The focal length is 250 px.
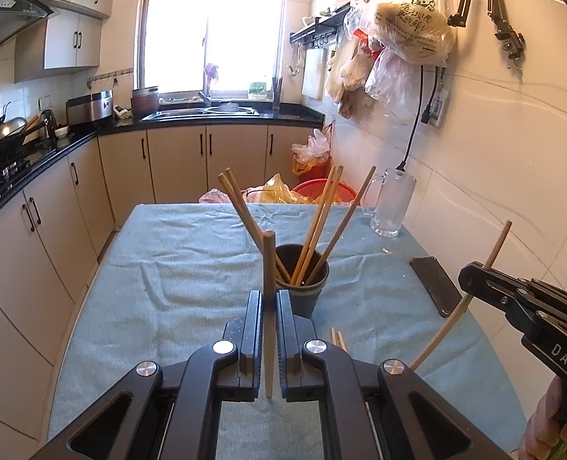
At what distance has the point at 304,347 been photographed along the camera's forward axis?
0.079 metres

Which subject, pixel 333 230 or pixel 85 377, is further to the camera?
pixel 333 230

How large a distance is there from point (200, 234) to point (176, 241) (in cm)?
5.3

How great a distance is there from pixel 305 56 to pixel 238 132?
830 millimetres

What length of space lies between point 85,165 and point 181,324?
1.329m

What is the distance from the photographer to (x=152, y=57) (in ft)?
4.710

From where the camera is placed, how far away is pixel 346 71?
851 mm

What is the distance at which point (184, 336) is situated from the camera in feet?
0.983

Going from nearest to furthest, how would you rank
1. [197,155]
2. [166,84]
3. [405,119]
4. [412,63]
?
[412,63] → [405,119] → [197,155] → [166,84]

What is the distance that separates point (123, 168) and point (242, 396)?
165.9cm

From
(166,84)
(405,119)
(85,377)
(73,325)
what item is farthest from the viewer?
(166,84)

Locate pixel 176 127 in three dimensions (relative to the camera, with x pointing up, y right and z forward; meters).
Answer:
(0.599, -0.613, 1.269)

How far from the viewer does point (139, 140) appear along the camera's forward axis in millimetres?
1247

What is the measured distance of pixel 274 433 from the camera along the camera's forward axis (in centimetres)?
20.9

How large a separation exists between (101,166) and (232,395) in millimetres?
1710

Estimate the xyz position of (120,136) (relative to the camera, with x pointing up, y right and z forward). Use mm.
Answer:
(572, -974, 1198)

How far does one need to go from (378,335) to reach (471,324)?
0.222m

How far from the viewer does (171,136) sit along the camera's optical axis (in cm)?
129.1

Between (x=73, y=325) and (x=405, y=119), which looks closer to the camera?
(x=405, y=119)

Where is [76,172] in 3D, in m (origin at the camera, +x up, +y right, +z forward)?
(0.317, -1.095, 0.963)

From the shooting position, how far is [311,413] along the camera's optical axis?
0.767 feet

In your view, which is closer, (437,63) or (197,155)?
(437,63)

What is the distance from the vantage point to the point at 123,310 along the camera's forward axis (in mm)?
308
